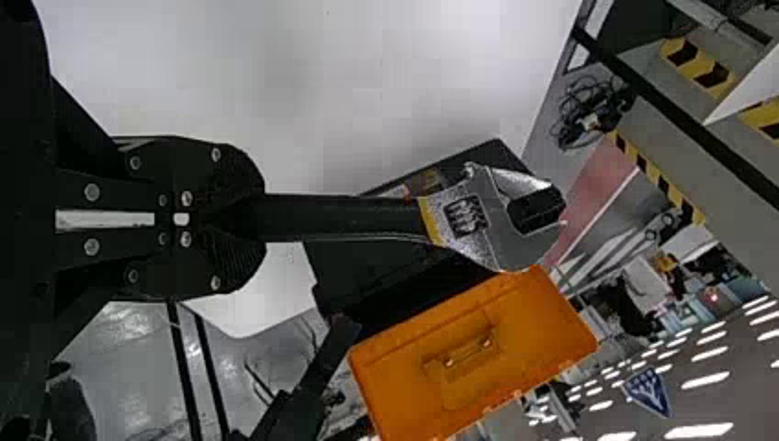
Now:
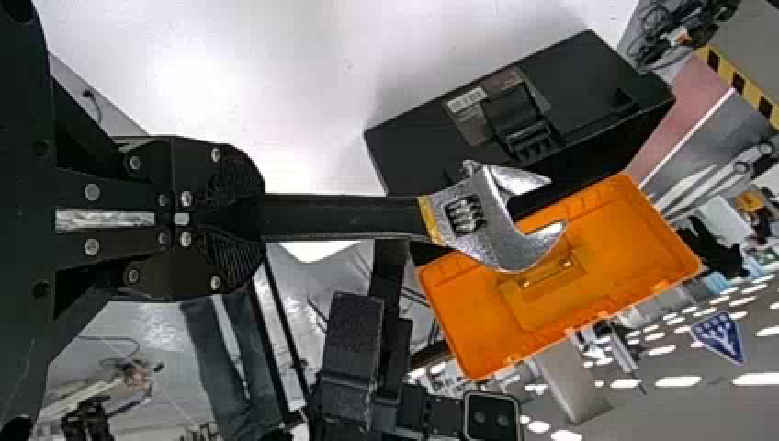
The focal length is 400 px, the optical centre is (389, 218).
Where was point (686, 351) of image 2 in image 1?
[622, 406]
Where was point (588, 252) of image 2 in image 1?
[505, 332]
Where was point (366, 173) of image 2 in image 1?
[299, 257]
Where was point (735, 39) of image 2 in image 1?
[636, 128]
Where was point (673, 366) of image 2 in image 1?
[611, 422]
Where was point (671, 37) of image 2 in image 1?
[585, 122]
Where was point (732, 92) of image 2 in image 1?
[637, 170]
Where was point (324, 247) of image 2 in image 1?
[256, 324]
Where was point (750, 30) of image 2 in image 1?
[645, 121]
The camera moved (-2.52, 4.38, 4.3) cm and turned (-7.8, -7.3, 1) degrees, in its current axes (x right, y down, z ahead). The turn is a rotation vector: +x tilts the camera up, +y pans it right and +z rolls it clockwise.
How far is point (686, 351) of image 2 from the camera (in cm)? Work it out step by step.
Match in image 1: (622, 406)
Lens distortion: small
Corrected for the turn = (622, 406) rotated by (7.8, 7.3, -1) degrees = (684, 351)
Disparity in x = 684 - 686 = -2 px, too small to triangulate
Depth by eye ≈ 751.2 cm
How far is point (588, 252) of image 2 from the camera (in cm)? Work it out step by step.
Match in image 1: (505, 332)
Lens distortion: small
Corrected for the turn = (505, 332) rotated by (7.8, 7.3, -1) degrees = (560, 276)
Disparity in x = 560 - 588 = -28 px
Pixels from centre = 560 - 389 = 171 px
Depth = (focal length * move right - pixels from centre * move ahead) / disparity = (400 * (-2.52) - 171 * 4.3) / (-28) = (-1008 - 735.3) / (-28) = -1743.3 / (-28) = 62.3 cm
